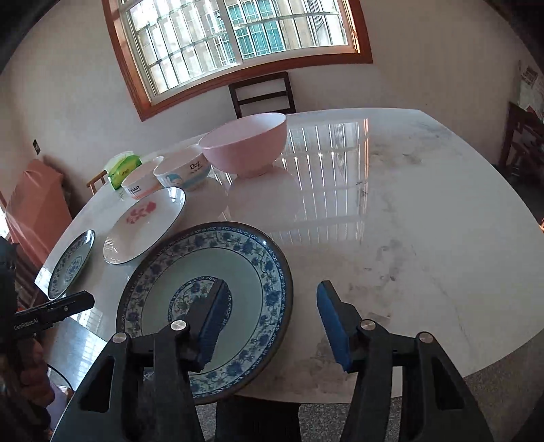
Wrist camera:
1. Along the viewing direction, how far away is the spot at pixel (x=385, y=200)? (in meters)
about 0.254 meters
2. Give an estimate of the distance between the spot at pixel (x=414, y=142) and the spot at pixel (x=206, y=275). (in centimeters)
about 47.4 centimeters
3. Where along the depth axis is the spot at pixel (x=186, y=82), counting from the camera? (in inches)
about 41.5 inches
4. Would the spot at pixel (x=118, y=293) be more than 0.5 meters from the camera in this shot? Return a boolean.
false
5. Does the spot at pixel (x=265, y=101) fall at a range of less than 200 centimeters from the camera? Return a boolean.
true
